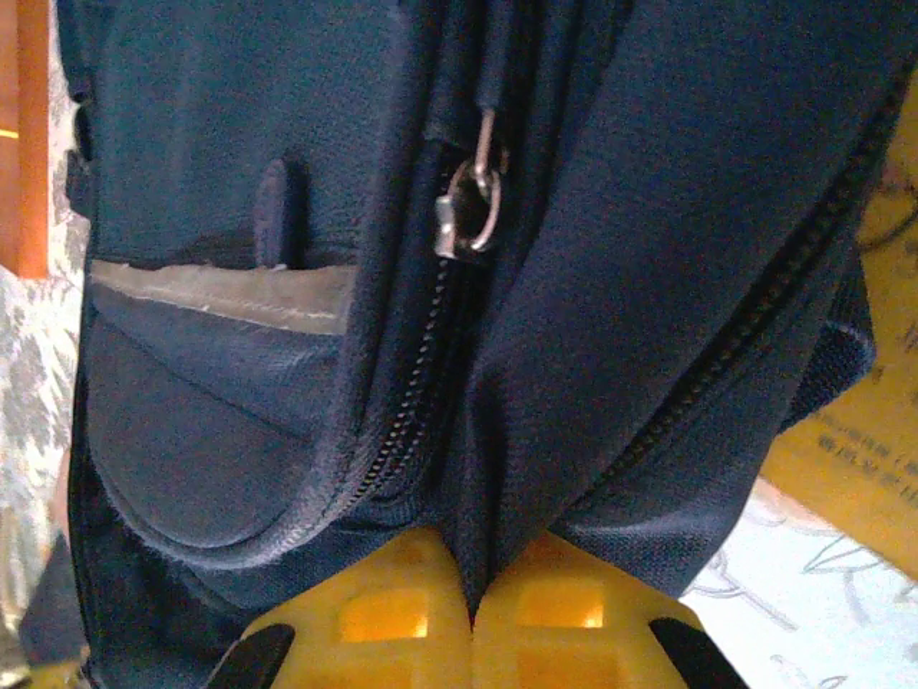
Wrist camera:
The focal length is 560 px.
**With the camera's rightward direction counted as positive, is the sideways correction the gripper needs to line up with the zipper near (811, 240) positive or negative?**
positive

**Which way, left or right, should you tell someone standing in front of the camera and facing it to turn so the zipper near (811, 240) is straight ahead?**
left

